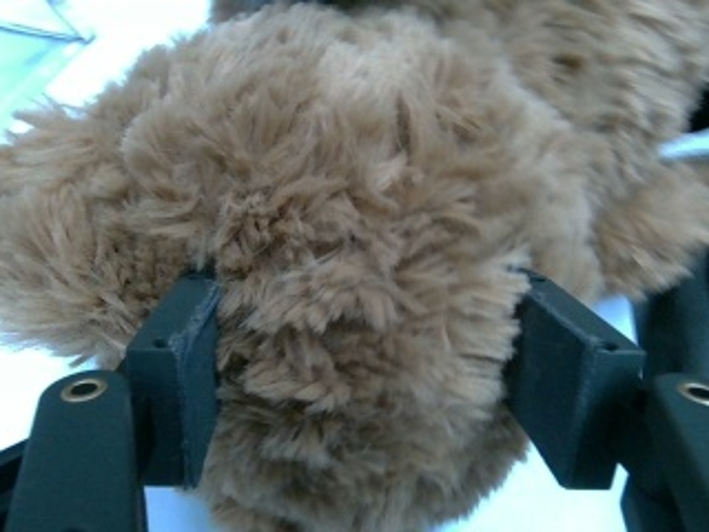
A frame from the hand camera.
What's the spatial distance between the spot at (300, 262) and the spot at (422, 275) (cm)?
Roughly 2.1 centimetres
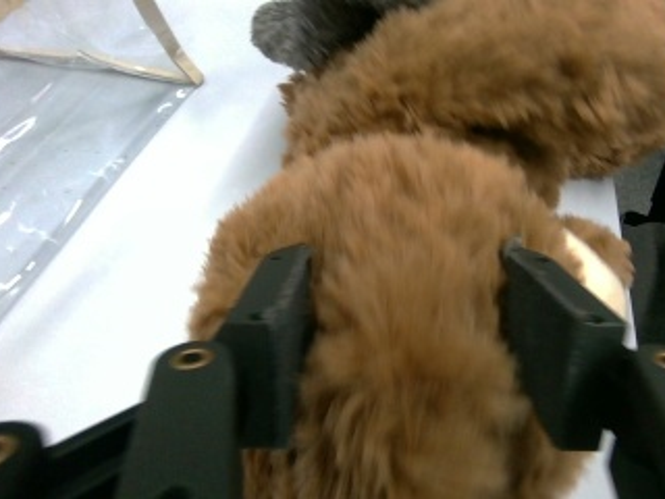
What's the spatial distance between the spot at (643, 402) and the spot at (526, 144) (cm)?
Roughly 12.8 centimetres
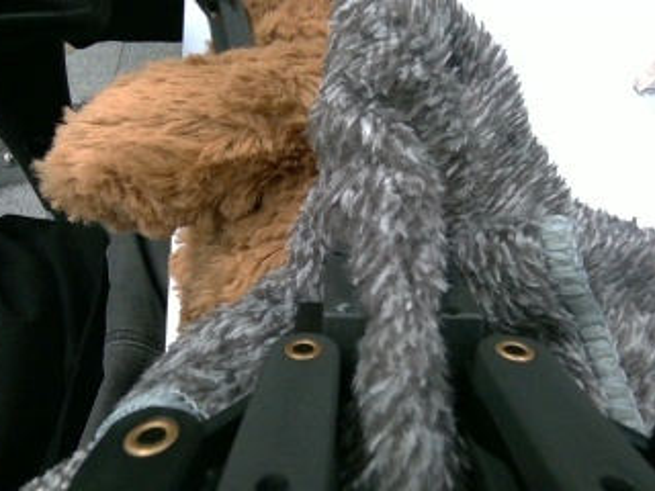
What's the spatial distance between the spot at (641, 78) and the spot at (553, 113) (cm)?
Roughly 6.4 centimetres
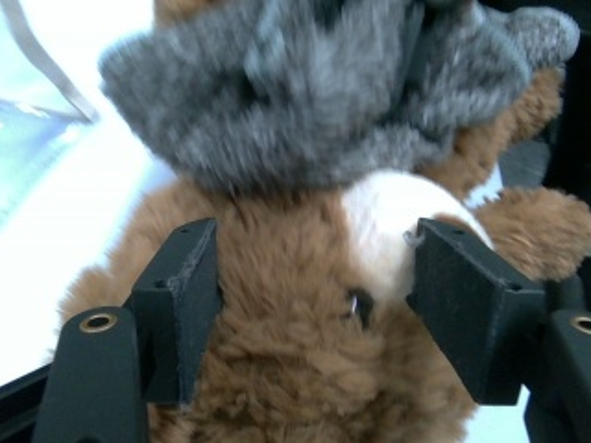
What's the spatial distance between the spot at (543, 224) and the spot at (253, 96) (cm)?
Roughly 12.9 centimetres
